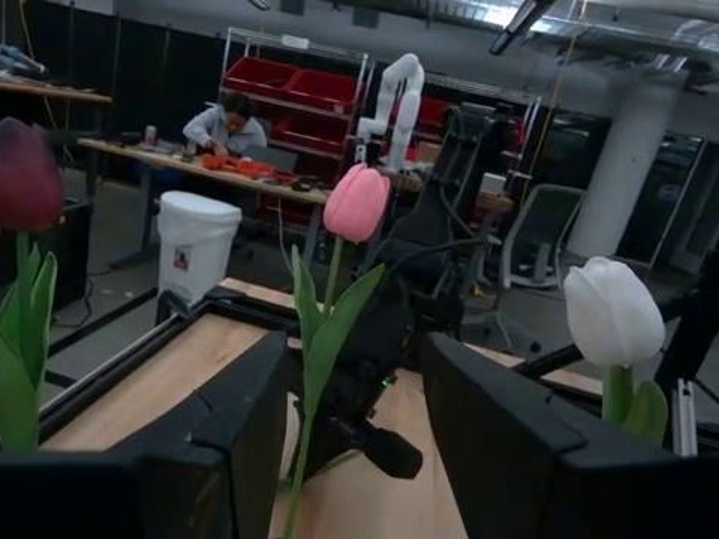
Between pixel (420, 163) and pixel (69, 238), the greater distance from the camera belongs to pixel (420, 163).
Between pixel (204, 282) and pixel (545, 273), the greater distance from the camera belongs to pixel (545, 273).
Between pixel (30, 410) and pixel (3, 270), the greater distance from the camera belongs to pixel (3, 270).
